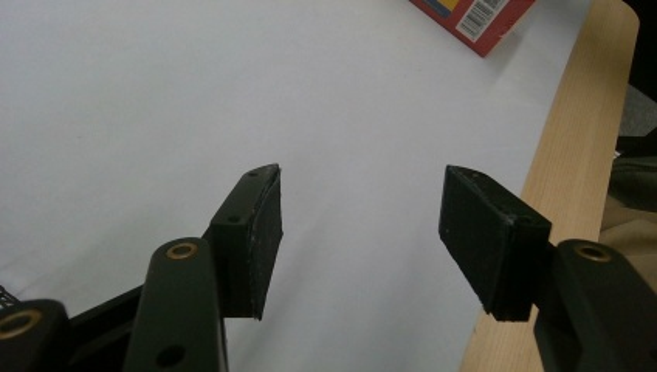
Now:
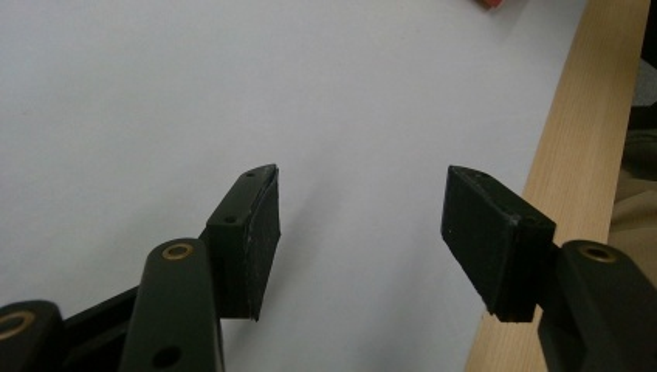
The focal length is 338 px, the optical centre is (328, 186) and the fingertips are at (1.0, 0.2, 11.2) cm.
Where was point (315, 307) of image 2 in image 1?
[317, 311]
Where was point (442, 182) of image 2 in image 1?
[439, 183]
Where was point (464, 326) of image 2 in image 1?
[460, 327]
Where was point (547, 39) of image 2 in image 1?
[535, 80]
